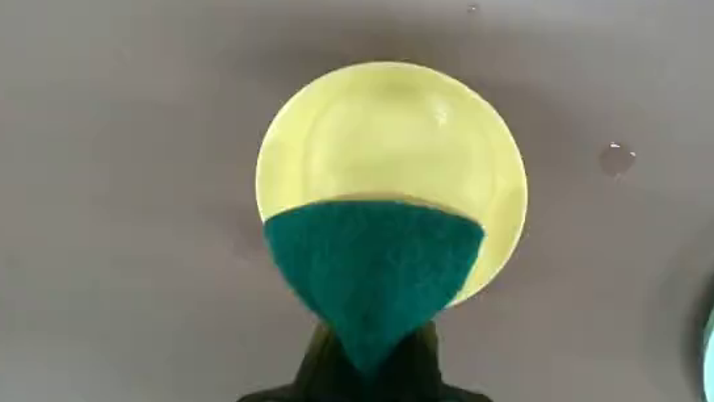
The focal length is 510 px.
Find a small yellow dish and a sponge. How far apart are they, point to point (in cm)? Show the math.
Small yellow dish: pixel (391, 138), depth ~ 24.9 cm
Sponge: pixel (373, 269), depth ~ 12.8 cm
Difference in the image plane ~ 4.5 cm
Depth difference = 24.9 - 12.8 = 12.1 cm
Total distance = sqrt(difference in the image plane**2 + depth difference**2) = sqrt(4.5**2 + 12.1**2) = 12.9 cm
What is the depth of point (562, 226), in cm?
26.9
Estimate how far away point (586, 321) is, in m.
0.29
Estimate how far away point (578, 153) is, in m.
0.25
